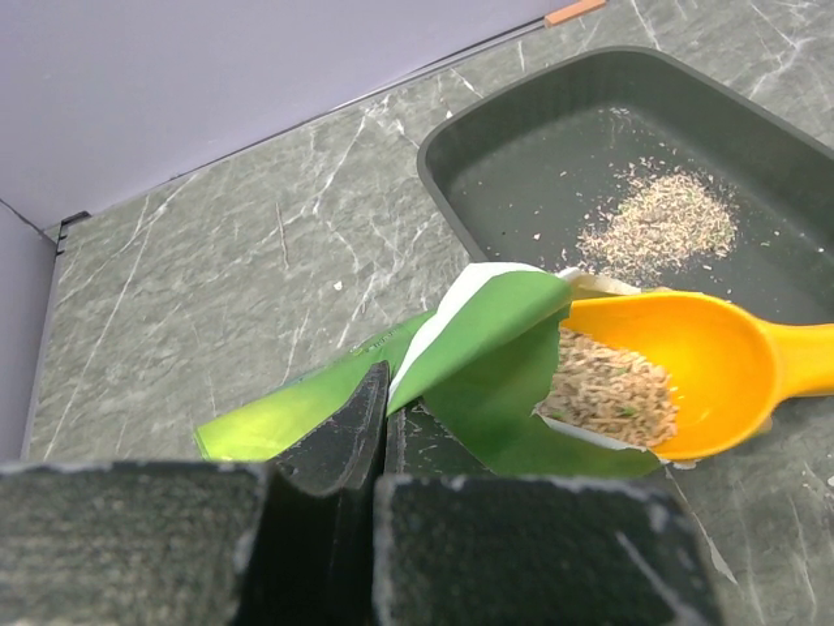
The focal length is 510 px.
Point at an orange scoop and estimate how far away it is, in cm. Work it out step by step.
Pixel: (734, 364)
Edges: (699, 294), (699, 458)
Apparent span = 458 − 294 = 164 px
True span ≈ 5.6 cm
Distance from the camera = focal length × true span ÷ apparent span = 510 × 5.6 ÷ 164 = 17.4 cm
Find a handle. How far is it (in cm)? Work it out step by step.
Pixel: (805, 346)
Edges: (800, 326), (800, 394)
Apparent span = 394 − 326 = 68 px
True span ≈ 2.2 cm
Distance from the camera = focal length × true span ÷ apparent span = 510 × 2.2 ÷ 68 = 16.5 cm
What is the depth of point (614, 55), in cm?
48.4
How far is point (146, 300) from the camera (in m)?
0.55
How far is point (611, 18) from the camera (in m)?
0.62
